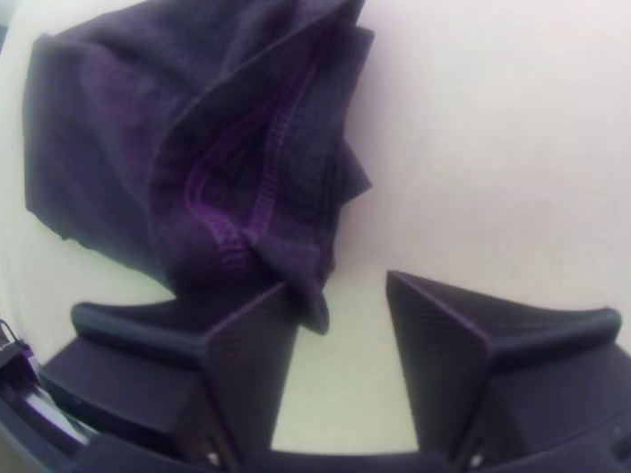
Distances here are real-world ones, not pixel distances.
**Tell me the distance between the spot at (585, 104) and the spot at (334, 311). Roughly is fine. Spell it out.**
Nineteen centimetres.

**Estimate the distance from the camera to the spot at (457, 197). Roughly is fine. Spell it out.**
Fourteen centimetres.

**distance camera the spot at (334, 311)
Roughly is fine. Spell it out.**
Seventeen centimetres.

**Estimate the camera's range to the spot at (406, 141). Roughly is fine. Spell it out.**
Fourteen centimetres.

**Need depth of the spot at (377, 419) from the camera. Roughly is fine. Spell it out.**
Eighteen centimetres.

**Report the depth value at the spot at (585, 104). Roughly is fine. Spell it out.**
Eleven centimetres.

